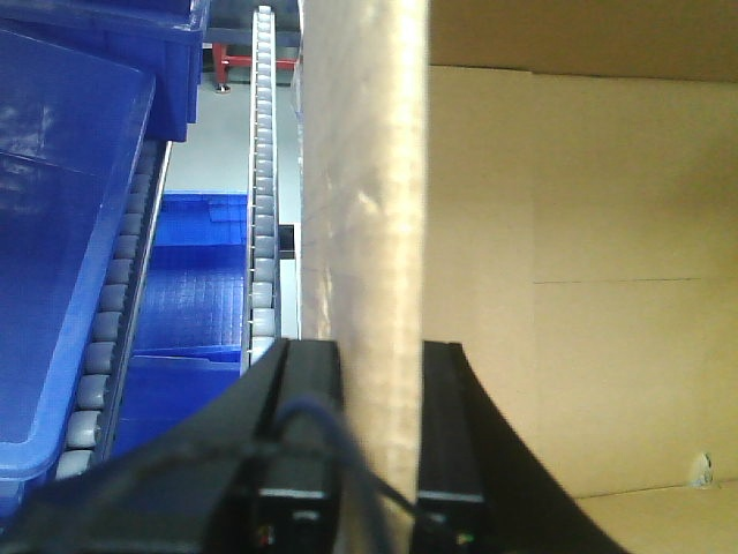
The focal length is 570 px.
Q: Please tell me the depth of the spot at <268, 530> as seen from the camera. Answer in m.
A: Roughly 0.079 metres from the viewpoint.
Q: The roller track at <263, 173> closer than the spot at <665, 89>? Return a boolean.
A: False
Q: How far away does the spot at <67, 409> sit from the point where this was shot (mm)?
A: Somewhere near 381 millimetres.
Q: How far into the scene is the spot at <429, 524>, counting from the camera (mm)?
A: 76 millimetres from the camera.
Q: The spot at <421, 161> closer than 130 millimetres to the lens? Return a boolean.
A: True
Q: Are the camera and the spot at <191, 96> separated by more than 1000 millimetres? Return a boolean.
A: False
